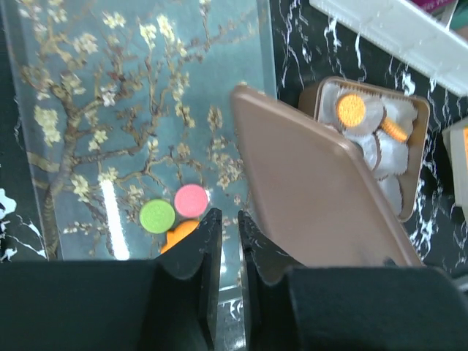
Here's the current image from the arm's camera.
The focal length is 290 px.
Tell me whether the pink disc at 191,201 is left or right of the end effector. Answer in a sentence.
Answer:
For the pink disc at 191,201, it's left.
How far to go forward till I'm level with the pink disc at 191,201? Tell me briefly.
Answer:
Still 13.8 centimetres.
Horizontal alignment with the green disc at 156,212 requires moving which way, left or right? Tell me briefly.
Answer:
Left, I think.
How far does the hand need to go straight ahead to be even with the green disc at 156,212? Tell me briefly.
Answer:
12.0 centimetres from the fingertips.
